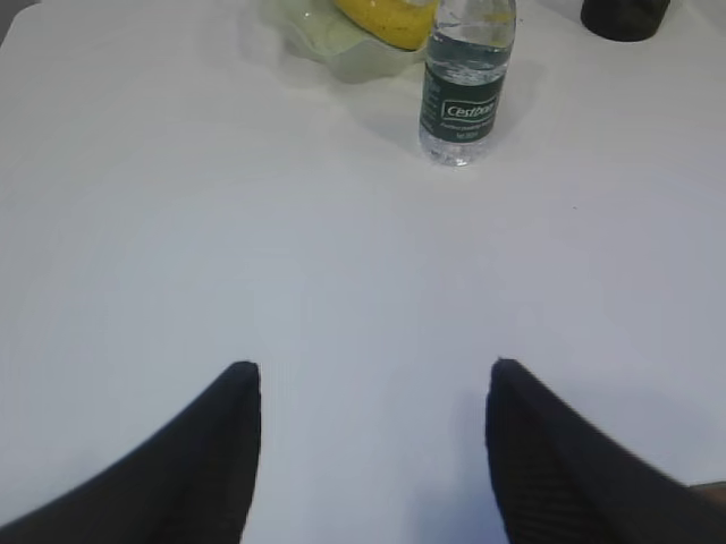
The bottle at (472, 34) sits 12 inches from the gripper's fingertips.
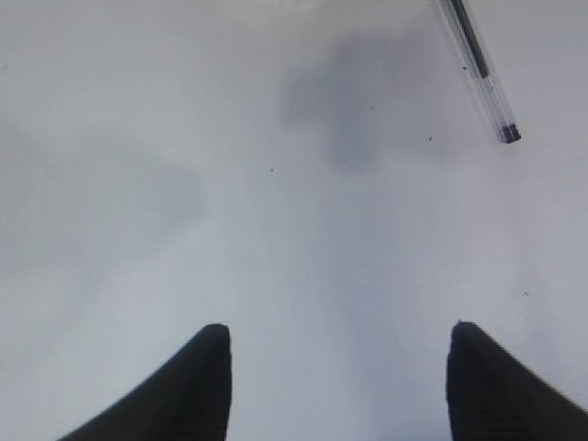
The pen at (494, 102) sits 8 inches from the gripper's fingertips.
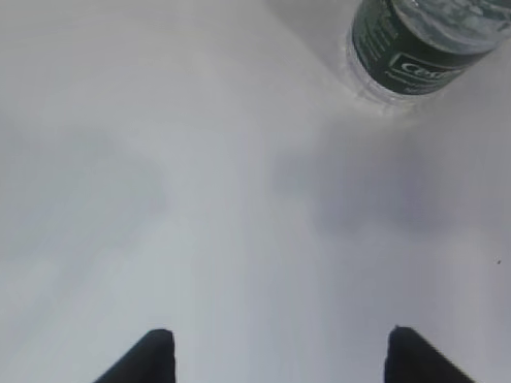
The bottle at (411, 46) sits 6 inches from the gripper's fingertips.
